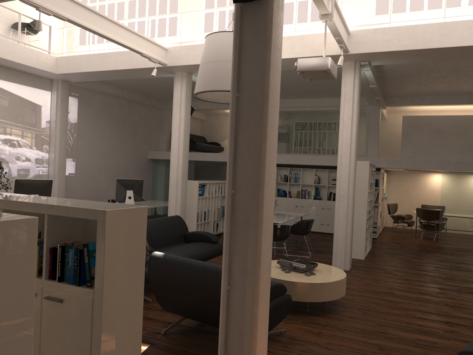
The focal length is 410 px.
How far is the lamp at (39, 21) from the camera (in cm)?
738.3
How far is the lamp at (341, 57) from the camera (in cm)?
873.1
